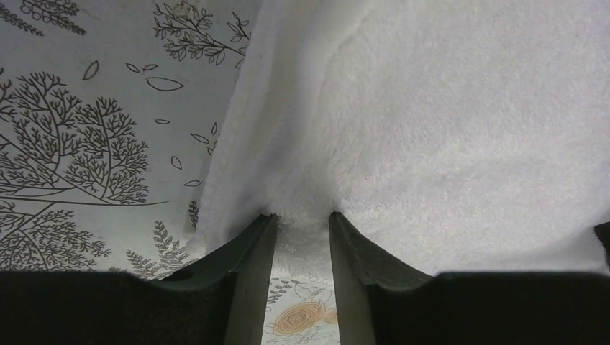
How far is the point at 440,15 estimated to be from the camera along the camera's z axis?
0.116m

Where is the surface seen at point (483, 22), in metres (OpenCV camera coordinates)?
(0.071, -0.061, 0.122)

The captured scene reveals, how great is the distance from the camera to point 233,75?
111 millimetres

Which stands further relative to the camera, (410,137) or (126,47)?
(410,137)

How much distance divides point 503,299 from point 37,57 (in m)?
0.123

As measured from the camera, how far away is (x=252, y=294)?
8.7cm

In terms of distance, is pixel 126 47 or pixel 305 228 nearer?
pixel 126 47

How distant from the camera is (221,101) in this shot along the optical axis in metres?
0.115

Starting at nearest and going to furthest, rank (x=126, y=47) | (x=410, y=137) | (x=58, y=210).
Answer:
(x=126, y=47) < (x=58, y=210) < (x=410, y=137)

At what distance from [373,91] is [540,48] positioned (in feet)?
0.272

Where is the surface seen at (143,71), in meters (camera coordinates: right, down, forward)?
(-0.053, -0.034, 0.100)

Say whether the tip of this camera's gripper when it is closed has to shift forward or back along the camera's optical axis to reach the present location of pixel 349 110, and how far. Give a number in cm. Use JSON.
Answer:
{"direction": "back", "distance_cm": 1.9}

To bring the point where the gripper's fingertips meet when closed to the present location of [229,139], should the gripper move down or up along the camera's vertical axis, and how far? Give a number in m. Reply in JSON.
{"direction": "up", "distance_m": 0.034}

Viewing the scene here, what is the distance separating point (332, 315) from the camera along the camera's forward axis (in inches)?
9.63

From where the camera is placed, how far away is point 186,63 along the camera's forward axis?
0.339 feet

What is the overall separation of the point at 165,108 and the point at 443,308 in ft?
0.351

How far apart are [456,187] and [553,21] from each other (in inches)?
3.44

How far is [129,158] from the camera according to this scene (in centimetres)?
11.5

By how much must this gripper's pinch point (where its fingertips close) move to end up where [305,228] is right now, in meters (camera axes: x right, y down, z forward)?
(0.002, 0.007, 0.006)

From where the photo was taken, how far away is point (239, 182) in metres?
0.137

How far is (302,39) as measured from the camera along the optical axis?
11.0 centimetres

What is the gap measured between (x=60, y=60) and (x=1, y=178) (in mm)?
48

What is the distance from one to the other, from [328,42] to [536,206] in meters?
0.192

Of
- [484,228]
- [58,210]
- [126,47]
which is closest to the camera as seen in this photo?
[126,47]

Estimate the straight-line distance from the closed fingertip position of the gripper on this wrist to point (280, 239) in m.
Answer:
0.018

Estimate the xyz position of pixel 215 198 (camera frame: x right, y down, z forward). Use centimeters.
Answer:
(-4.1, 1.0, 13.9)

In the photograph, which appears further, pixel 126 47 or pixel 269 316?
pixel 269 316
